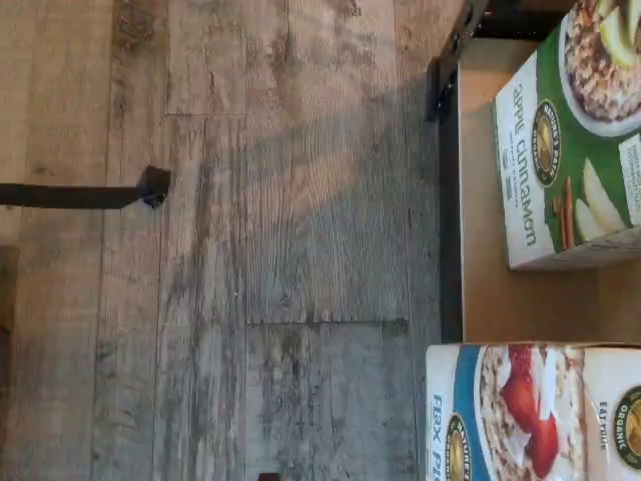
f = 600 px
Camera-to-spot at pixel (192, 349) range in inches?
about 19.0 inches
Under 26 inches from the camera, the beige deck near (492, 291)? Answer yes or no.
yes
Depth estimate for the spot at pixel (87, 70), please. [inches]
about 20.6 inches
